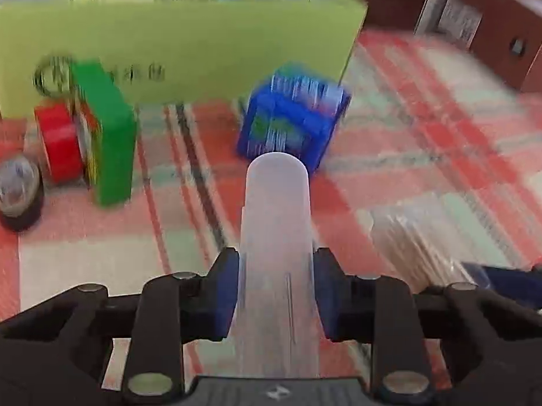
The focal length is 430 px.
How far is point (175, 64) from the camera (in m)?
0.290
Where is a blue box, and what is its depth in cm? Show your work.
Location: (294, 112)
Endpoints: (249, 103), (331, 137)
Size in the image = √((331 − 249)² + (137 − 103)²) = 89 px
Physical size ≈ 5.5 cm
Depth = focal length × physical size / size in the image = 430 × 5.5 / 89 = 26.6 cm
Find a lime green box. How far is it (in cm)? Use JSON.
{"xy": [164, 48], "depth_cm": 27.7}
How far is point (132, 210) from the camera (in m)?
0.236
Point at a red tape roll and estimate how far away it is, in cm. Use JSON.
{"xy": [54, 119], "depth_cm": 21.5}
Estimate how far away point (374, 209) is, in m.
0.287
